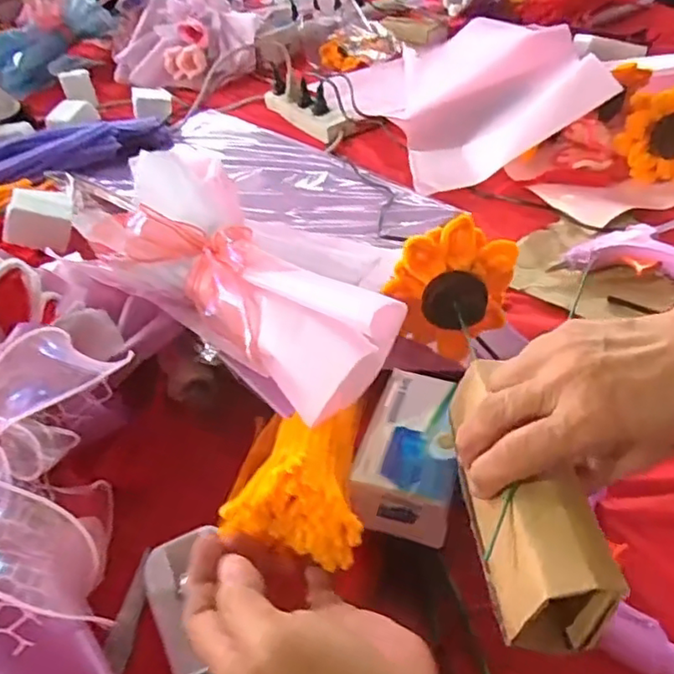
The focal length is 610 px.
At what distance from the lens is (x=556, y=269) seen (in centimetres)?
59.8

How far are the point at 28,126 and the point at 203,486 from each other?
73.6 centimetres

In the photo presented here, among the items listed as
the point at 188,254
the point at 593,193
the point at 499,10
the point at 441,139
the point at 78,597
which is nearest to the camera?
the point at 78,597

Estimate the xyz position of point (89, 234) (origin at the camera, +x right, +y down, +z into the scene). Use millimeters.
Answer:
(-202, -84, 509)

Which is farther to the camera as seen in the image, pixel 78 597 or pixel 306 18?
pixel 306 18

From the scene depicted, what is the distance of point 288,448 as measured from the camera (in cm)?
36.7

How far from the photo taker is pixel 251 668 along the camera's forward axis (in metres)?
0.23

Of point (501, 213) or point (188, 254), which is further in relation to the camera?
point (501, 213)

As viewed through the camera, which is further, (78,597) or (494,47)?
(494,47)

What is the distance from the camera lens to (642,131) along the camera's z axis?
0.68 metres

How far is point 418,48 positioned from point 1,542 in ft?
3.42

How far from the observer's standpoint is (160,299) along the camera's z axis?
0.53 meters

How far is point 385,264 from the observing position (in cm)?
51.2

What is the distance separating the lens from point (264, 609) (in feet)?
0.80

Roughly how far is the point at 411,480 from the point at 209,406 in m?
0.20

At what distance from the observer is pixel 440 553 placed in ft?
1.25

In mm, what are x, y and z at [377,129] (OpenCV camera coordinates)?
(57, -292, 857)

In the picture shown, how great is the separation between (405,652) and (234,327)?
10.01 inches

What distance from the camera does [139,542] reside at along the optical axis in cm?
44.0

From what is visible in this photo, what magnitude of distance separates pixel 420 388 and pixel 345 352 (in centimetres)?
7.6

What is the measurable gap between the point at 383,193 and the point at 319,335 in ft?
1.34

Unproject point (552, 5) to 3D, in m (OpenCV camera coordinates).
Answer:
(0.419, -0.646, 1.170)

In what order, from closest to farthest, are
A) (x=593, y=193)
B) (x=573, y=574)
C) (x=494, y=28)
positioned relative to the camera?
(x=573, y=574)
(x=593, y=193)
(x=494, y=28)
